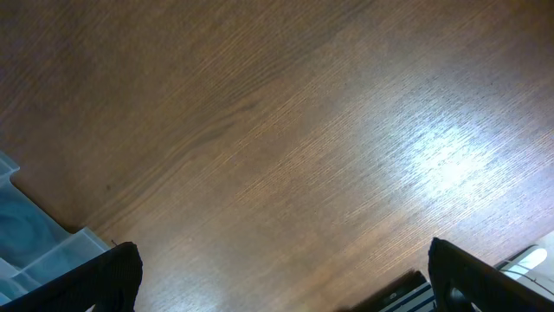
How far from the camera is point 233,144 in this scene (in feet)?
1.09

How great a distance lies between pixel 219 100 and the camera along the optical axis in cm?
31.8

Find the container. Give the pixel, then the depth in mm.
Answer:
(35,247), 342 mm

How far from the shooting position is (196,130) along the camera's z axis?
12.91 inches

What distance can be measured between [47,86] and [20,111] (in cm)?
4.6

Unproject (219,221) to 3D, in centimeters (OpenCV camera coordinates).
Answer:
(-7.1, 8.5, 36.1)

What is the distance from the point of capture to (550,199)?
1.167 feet

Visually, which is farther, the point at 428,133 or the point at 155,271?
the point at 155,271

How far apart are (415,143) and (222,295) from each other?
32.7cm

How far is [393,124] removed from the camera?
32.7cm

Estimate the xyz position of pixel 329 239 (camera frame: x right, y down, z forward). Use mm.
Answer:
(72, 112, 370)

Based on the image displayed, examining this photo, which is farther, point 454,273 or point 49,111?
point 49,111

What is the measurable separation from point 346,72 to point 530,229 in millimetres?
325

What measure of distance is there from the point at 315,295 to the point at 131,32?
0.40 metres

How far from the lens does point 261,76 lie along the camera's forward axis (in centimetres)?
31.2

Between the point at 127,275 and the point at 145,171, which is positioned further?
the point at 145,171

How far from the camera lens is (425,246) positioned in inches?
14.71

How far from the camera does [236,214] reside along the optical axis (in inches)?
14.12
